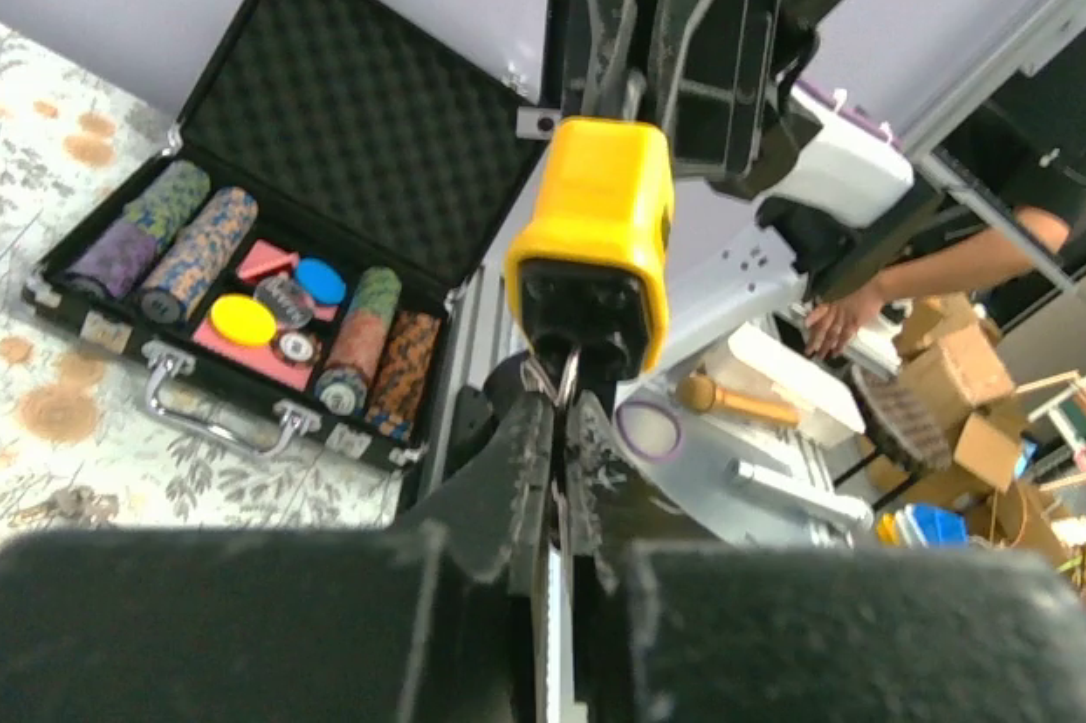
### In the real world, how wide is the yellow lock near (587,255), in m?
0.028 meters

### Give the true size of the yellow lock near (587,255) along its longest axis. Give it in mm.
45 millimeters

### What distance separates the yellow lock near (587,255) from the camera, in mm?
127 millimeters

